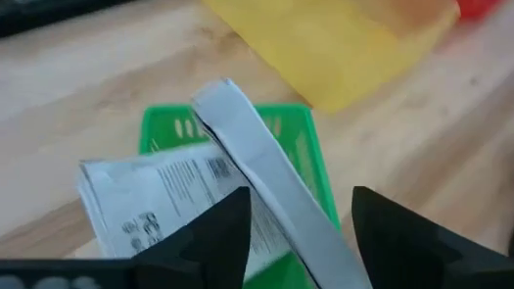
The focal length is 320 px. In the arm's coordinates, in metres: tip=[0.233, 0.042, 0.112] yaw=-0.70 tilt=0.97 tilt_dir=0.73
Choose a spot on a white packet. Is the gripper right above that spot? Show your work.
White packet: at (273, 202)
Where the gripper would land: (302, 204)
Offset right in the picture ≈ -0.011 m
Offset up in the picture ≈ 0.000 m
Picture right, in the arm's axes = (cos(yaw), sin(yaw)) = (cos(-0.70), sin(-0.70)) = (0.765, -0.644)
Picture up, in the arm's axes = (-sin(yaw), cos(yaw)) = (0.644, 0.765)
Move = offset right · picture right + offset up · picture up = -0.011 · (0.765, -0.644) + 0.000 · (0.644, 0.765) = (-0.008, 0.007) m
New position = tip + move = (0.233, 0.042) + (-0.008, 0.007) = (0.225, 0.049) m
Length of the move = √((-0.008)² + 0.007²) = 0.011 m
Lined up (within 0.02 m)? 0.011 < 0.02, so yes
